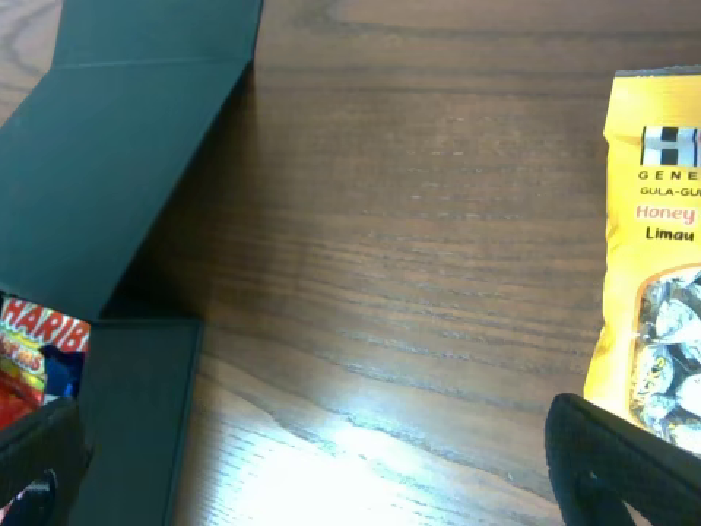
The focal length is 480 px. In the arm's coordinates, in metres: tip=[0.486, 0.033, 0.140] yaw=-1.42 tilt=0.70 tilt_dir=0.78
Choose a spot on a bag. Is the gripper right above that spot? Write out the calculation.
Bag: pixel (684, 371)
Where the gripper would land: (446, 367)
Offset right in the picture ≈ 0.087 m
Offset up in the picture ≈ 0.006 m
Picture right, in the arm's axes = (cos(yaw), sin(yaw)) = (cos(-1.42), sin(-1.42)) = (0.150, -0.989)
Picture up, in the arm's axes = (-sin(yaw), cos(yaw)) = (0.989, 0.150)
Move = offset right × picture right + offset up × picture up = 0.087 × (0.150, -0.989) + 0.006 × (0.989, 0.150) = (0.019, -0.085) m
Goal = tip + move = (0.486, 0.033) + (0.019, -0.085) = (0.505, -0.052) m
Length of the move = √(0.019² + (-0.085)²) = 0.087 m
Lined up (within 0.02 m)? 0.087 ≥ 0.02, so no
